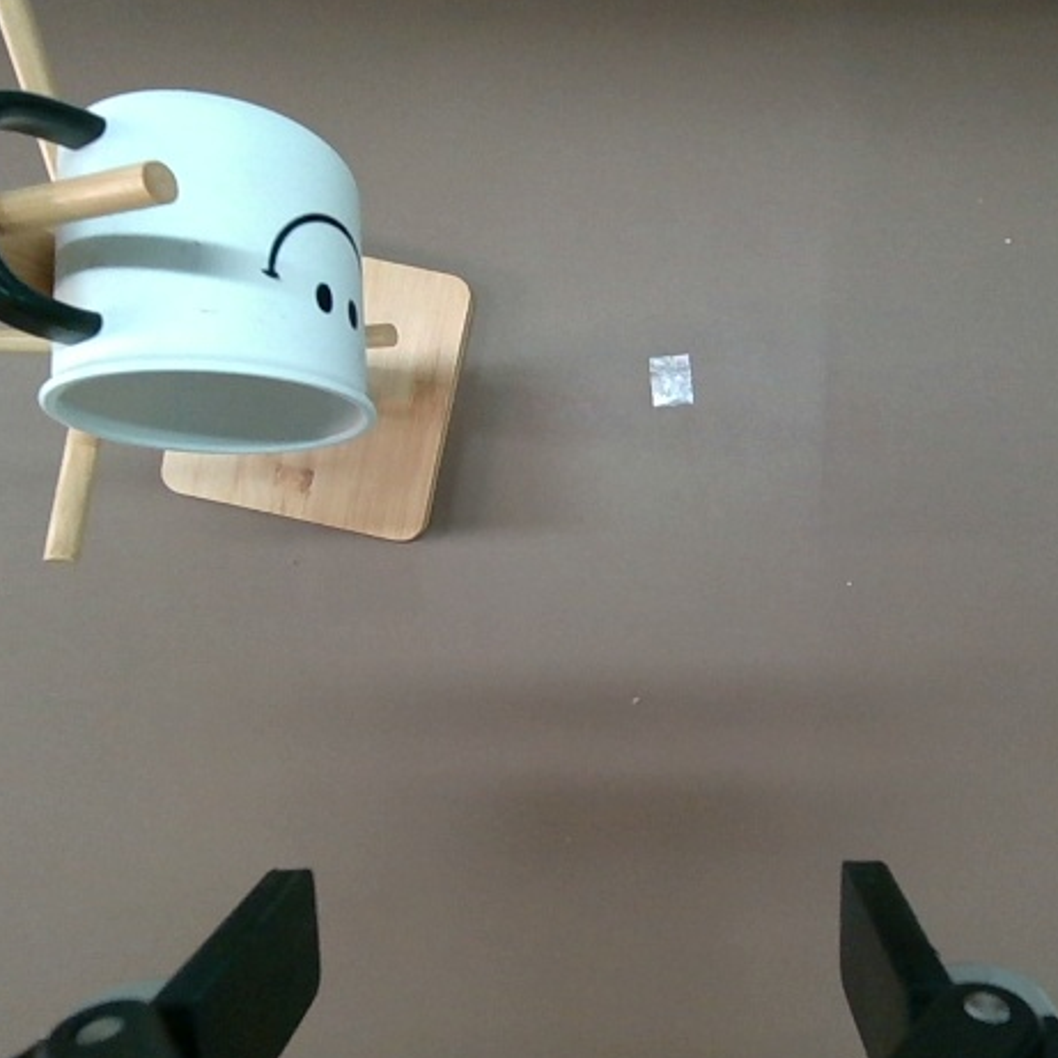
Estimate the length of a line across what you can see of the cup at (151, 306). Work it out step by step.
Actual size ≈ 11.4 cm
Endpoints: (148, 93), (153, 446)
Size in pixels = √((153 − 148)² + (446 − 93)²) = 353 px
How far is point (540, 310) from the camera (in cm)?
53.1
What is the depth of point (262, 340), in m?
0.248
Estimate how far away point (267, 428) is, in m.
0.320
